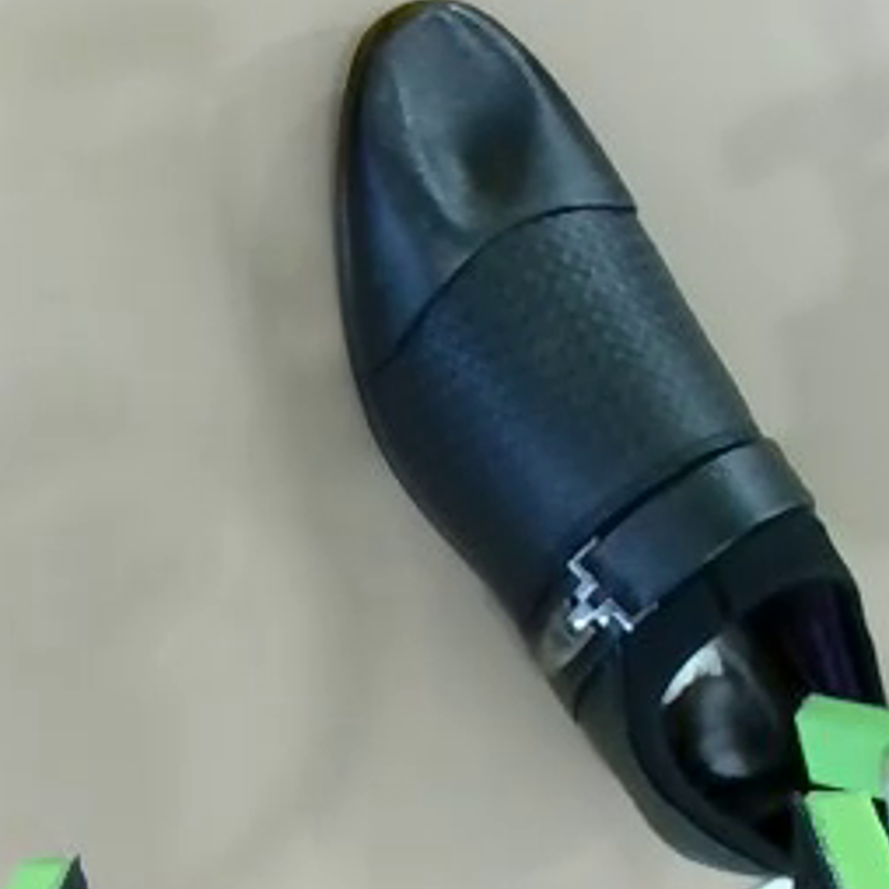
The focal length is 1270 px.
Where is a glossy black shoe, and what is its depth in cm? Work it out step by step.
Position in the image: (551, 400)
Endpoints: (439, 528), (719, 361)
Size in the image = sqrt((719 - 439)**2 + (528 - 361)**2) = 326 px
Physical size ~ 8.9 cm
Distance = focal length * physical size / size in the image = 1270 * 8.9 / 326 = 34.7 cm
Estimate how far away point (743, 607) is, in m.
0.317
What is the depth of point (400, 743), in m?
0.394
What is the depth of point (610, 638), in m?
0.320
